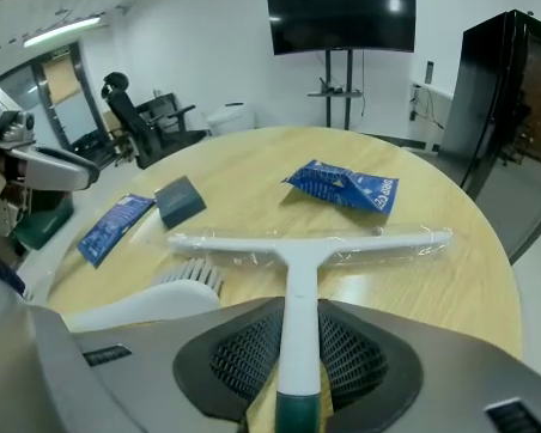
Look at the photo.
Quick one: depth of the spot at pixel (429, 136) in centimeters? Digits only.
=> 208
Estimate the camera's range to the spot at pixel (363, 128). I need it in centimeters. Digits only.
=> 261
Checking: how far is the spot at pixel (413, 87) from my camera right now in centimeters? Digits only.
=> 180
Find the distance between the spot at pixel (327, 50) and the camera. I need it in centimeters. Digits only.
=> 176
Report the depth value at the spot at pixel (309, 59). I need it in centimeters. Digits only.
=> 224
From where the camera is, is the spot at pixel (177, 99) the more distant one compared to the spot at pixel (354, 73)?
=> Yes
